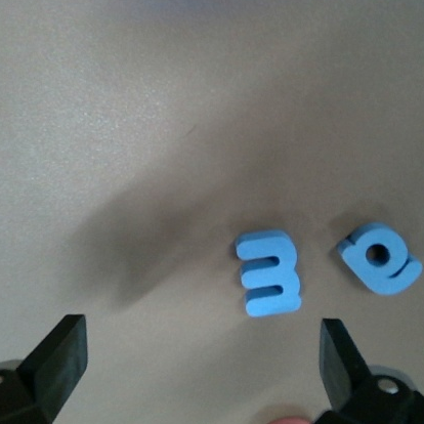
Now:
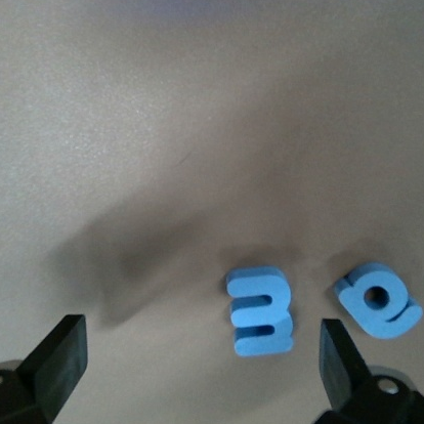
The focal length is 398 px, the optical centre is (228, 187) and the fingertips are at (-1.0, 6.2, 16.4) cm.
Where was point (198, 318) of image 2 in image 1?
[210, 282]
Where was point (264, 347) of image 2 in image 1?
[274, 307]
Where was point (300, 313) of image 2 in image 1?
[306, 273]
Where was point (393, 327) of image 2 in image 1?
[395, 283]
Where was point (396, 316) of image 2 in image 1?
[397, 273]
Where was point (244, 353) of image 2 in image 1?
[255, 314]
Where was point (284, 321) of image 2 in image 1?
[291, 280]
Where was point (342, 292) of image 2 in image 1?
[345, 251]
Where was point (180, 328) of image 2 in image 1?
[194, 293]
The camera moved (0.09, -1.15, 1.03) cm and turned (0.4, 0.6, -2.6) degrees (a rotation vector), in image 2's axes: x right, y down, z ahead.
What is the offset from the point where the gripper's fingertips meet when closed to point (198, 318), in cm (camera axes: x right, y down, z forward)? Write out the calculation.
Match in image 1: (210, 282)
Lens distortion: small
Corrected for the turn = (210, 282) rotated by (-0.4, -0.6, 2.6) degrees = (201, 284)
Disparity in y = 284 - 318 = -34 px
Pixels from centre = 284 - 187 = 97 px
Depth = (focal length * move down - pixels from centre * move ahead) / disparity = (398 * (-1.15) - 97 * 1.03) / (-34) = (-457.7 - 99.91) / (-34) = -557.61 / (-34) = 16.4 cm
Right of the camera = (x - centre x) * depth / focal length = (198 - 228) * 16.4 / 398 = -1.2 cm
Down from the camera = (y - centre y) * depth / focal length = (318 - 187) * 16.4 / 398 = 5.4 cm
From the fingertips = (right, down, depth) - fingertips = (-1.2, 5.4, 16.4) - (-1.0, 6.2, 16.4) = (-0.2, -0.8, 0.0) cm
Would closing now pinch that exact spot? yes
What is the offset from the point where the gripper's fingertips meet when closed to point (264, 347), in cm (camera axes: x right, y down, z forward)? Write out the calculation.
Match in image 1: (274, 307)
Lens distortion: small
Corrected for the turn = (274, 307) rotated by (-0.4, -0.6, 2.6) degrees = (264, 312)
Disparity in y = 312 - 347 = -35 px
Pixels from centre = 312 - 187 = 125 px
Depth = (focal length * move down - pixels from centre * move ahead) / disparity = (398 * (-1.15) - 125 * 1.03) / (-35) = (-457.7 - 128.75) / (-35) = -586.45 / (-35) = 16.8 cm
Right of the camera = (x - centre x) * depth / focal length = (264 - 228) * 16.8 / 398 = 1.5 cm
Down from the camera = (y - centre y) * depth / focal length = (347 - 187) * 16.8 / 398 = 6.8 cm
From the fingertips = (right, down, depth) - fingertips = (1.5, 6.8, 16.8) - (-1.0, 6.2, 16.4) = (2.5, 0.6, 0.4) cm
Would closing now pinch that exact spot? maybe
